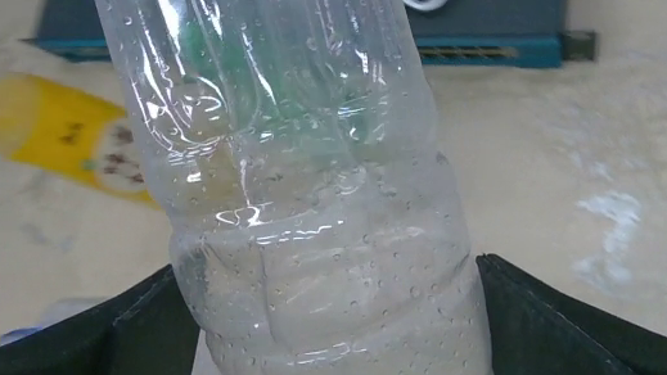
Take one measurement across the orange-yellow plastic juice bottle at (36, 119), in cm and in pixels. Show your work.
Physical size ~ 4.4 cm
Edge pixels: (21, 162), (50, 81)
Apparent size = sqrt((50 - 21)**2 + (162 - 81)**2) = 86 px
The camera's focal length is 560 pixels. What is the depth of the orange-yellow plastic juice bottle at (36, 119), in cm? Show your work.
Distance from the camera = focal length * physical size / apparent size = 560 * 4.4 / 86 = 28.7 cm
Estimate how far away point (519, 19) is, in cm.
32.4
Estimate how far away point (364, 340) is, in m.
0.101
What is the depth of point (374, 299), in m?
0.100
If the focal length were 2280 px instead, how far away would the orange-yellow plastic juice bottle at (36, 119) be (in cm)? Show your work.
Distance from the camera = focal length * physical size / apparent size = 2280 * 4.4 / 86 = 116.7 cm
